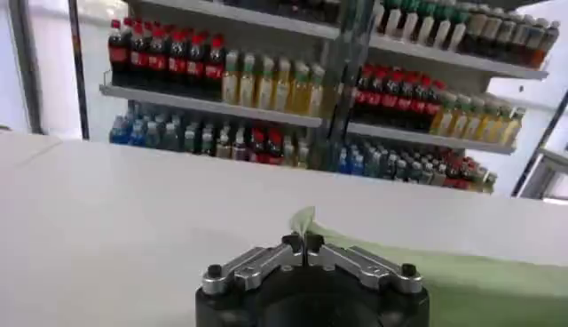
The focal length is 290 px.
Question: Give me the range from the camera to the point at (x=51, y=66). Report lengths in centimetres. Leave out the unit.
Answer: 164.1

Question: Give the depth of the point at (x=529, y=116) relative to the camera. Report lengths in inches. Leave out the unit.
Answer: 80.4

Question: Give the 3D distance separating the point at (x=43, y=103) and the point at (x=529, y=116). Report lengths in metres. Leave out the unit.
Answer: 3.158

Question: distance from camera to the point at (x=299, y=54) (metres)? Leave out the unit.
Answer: 1.440

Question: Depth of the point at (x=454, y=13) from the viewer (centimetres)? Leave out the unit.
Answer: 120.0

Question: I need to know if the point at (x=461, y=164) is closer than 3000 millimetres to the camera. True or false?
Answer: true

